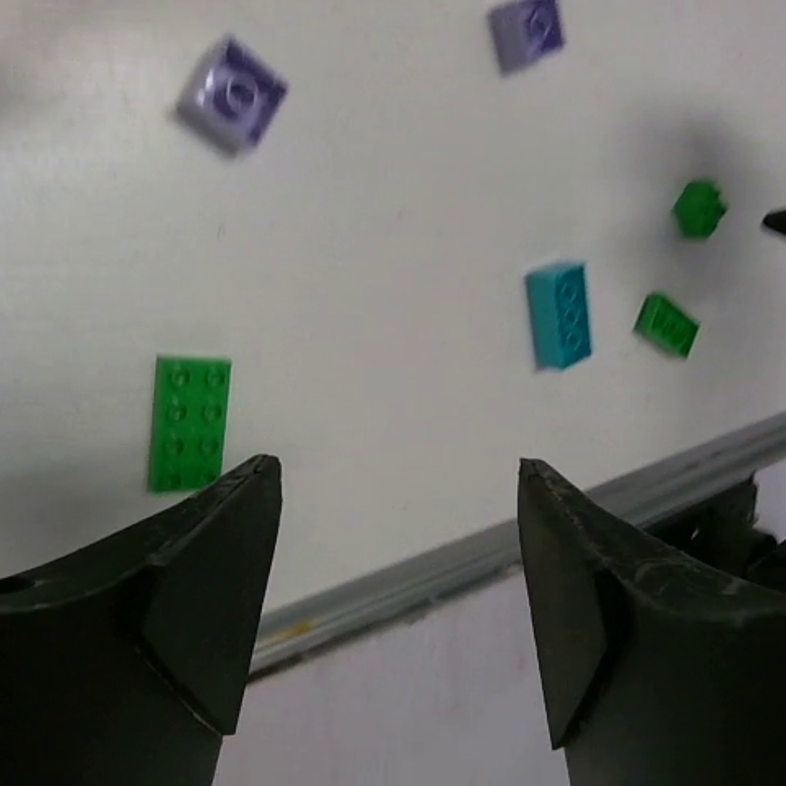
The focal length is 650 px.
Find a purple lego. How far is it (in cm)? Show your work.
Location: (233, 94)
Edges: (206, 133), (260, 60)
Span in the image = sqrt((260 - 206)^2 + (133 - 60)^2) = 91 px
True span: about 3.7 cm
Distance from the camera = focal length * true span / span in the image = 650 * 3.7 / 91 = 26.4 cm
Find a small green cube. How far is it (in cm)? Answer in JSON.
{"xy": [664, 323], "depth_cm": 49.1}
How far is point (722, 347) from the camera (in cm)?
57.1
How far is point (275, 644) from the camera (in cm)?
36.3
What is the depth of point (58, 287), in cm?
25.9
